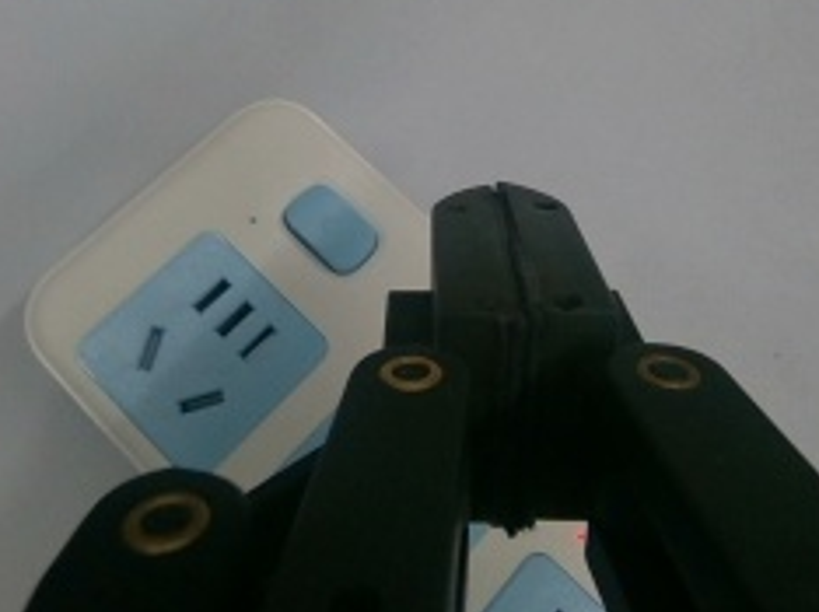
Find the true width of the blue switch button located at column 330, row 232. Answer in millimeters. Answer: 12 mm
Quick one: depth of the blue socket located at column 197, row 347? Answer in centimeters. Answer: 13.9 cm
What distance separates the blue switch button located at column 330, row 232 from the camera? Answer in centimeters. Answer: 14.8 cm
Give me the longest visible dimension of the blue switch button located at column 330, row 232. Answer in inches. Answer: 0.7 in
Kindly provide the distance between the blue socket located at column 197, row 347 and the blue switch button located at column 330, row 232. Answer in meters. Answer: 0.033 m
